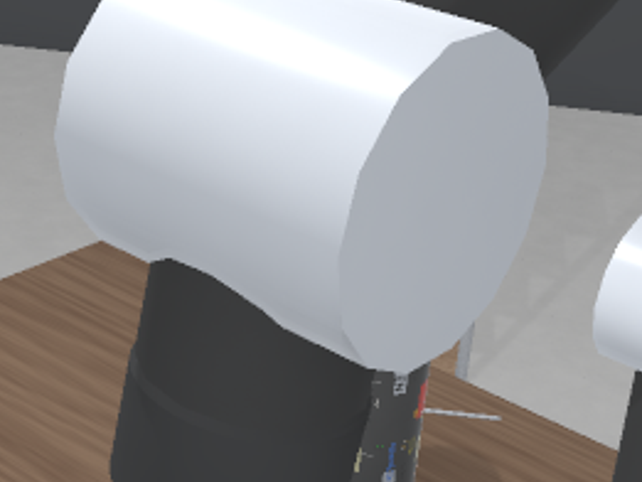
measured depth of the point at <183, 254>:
36.2 cm
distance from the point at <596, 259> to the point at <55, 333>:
193.4 cm
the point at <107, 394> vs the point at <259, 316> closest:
The point at <259, 316>
